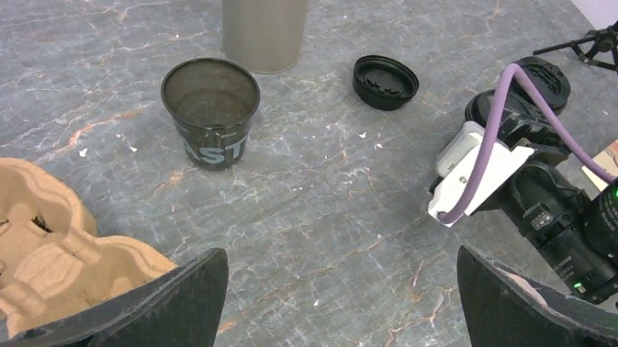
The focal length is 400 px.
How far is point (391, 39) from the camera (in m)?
0.62
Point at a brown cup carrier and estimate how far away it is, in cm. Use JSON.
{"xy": [35, 269], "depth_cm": 27.6}
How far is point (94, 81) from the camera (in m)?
0.46
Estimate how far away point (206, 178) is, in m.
0.43
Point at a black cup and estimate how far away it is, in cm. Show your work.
Pixel: (211, 95)
Opposite edges: (194, 59), (240, 157)
Size in pixels = √((240 - 194)² + (157 - 59)²) = 108 px
Physical size ≈ 10.4 cm
Depth = focal length · physical size / size in pixels = 400 · 10.4 / 108 = 38.5 cm
